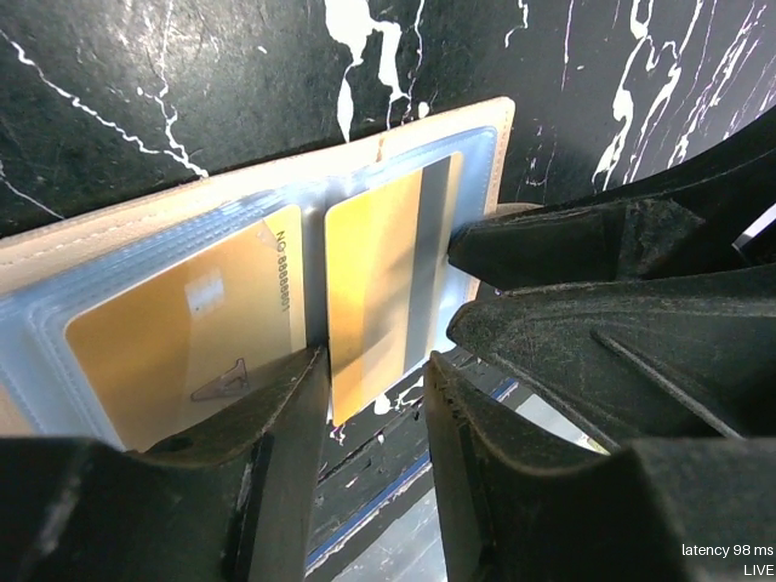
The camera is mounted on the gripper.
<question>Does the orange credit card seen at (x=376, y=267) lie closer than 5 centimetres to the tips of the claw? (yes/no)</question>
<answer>Yes.</answer>
